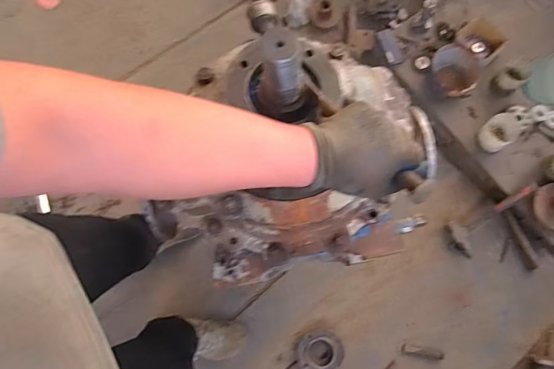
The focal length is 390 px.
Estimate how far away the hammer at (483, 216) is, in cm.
136.9
